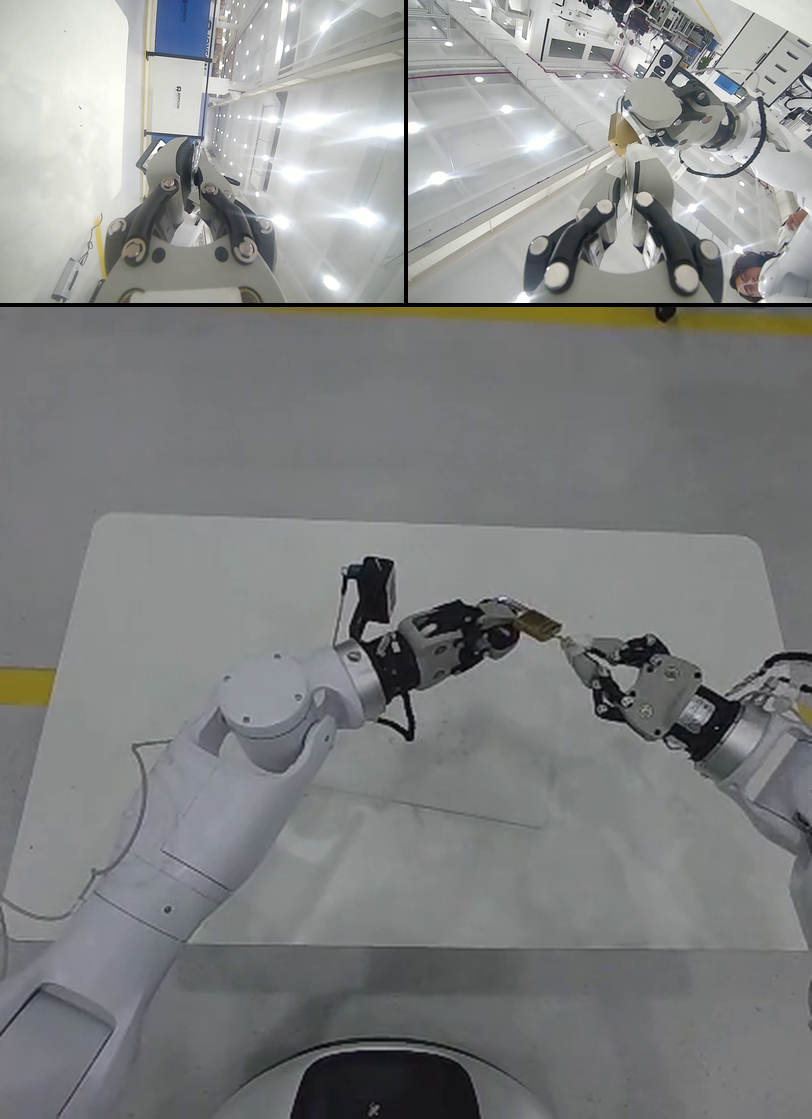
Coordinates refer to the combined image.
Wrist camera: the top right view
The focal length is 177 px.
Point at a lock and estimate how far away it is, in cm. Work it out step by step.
Position in the image: (622, 136)
Edges: (608, 143), (630, 125)
Apparent size = sqrt((630 - 608)^2 + (143 - 125)^2) = 28 px
Actual size: about 2.6 cm
Depth = focal length * actual size / apparent size = 177 * 2.6 / 28 = 16.4 cm
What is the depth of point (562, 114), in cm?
446.2
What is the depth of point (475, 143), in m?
3.47
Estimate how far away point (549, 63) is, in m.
5.74
